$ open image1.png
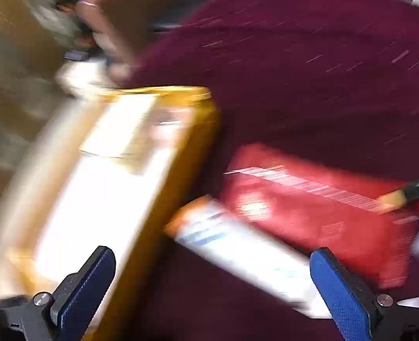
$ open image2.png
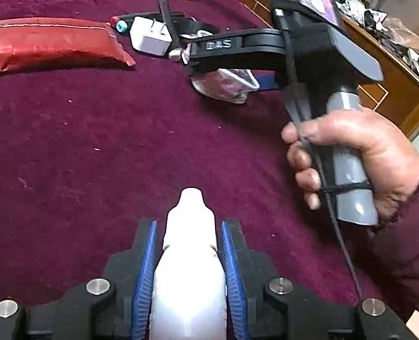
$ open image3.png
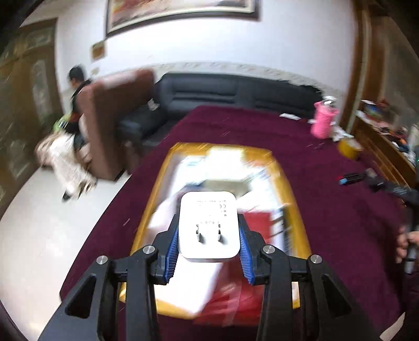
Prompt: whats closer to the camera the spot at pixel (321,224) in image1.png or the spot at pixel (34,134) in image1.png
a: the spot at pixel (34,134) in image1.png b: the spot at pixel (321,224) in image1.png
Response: b

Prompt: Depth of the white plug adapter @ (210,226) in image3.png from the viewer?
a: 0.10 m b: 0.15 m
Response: a

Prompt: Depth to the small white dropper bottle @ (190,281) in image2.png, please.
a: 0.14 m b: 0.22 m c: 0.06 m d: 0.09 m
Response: d

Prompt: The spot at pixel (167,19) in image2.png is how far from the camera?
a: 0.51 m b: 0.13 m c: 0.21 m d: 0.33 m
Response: d

